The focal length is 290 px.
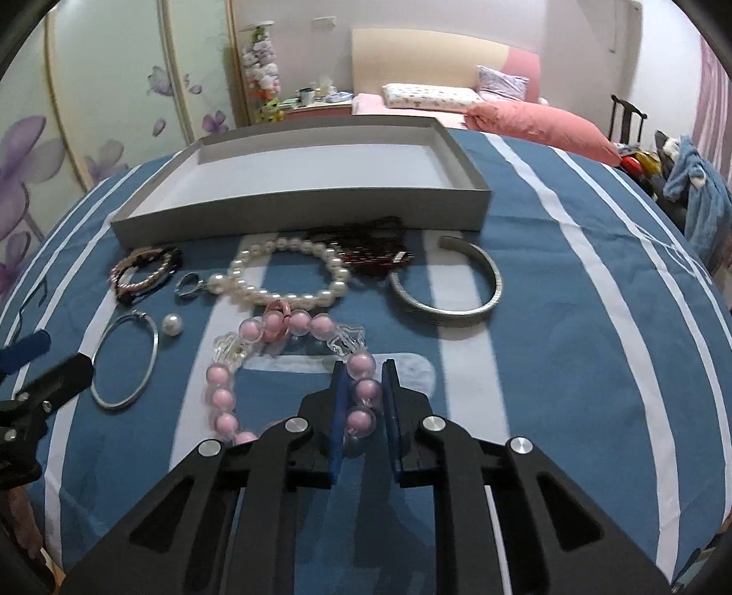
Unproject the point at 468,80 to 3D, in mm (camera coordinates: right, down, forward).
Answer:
(749, -1591, 1549)

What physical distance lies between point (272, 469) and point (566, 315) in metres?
0.172

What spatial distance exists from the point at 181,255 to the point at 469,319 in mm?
202

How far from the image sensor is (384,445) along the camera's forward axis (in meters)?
0.107

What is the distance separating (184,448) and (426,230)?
0.196 m

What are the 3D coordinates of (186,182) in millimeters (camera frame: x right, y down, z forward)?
(-218, -140, 278)

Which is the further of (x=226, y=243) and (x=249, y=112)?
(x=249, y=112)

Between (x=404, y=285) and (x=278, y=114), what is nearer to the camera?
(x=404, y=285)

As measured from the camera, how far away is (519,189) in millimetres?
240

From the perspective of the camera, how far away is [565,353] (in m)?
0.128

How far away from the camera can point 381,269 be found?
0.538ft

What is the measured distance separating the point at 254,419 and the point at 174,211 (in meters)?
0.162

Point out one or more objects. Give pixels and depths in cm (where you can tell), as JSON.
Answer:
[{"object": "pearl bracelet", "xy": [292, 300]}, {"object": "empty grey tray", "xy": [296, 210], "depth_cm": 17.8}, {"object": "loose pearl", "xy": [171, 323], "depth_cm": 13.6}, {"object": "silver cuff", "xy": [458, 314], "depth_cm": 14.1}, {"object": "pink bead bracelet", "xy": [222, 396]}, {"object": "small ring", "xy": [189, 284]}]

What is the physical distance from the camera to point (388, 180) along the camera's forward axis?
0.790ft

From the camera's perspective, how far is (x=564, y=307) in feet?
0.484

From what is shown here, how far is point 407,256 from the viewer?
0.167 m

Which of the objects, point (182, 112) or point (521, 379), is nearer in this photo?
point (521, 379)

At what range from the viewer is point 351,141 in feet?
1.010
